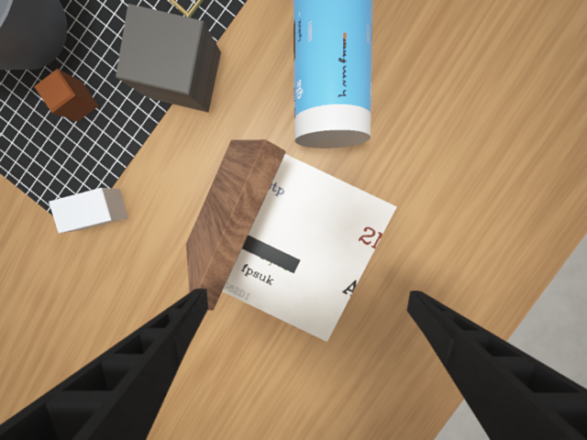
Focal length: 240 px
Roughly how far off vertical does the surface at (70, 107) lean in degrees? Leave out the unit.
0

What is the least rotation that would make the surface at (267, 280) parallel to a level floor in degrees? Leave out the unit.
0

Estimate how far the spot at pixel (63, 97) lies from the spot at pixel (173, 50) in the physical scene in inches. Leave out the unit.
4

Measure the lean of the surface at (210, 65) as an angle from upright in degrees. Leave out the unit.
0

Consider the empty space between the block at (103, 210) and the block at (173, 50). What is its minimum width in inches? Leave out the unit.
3

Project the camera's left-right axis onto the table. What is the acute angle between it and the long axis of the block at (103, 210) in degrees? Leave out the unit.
14

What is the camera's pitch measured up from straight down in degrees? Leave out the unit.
5

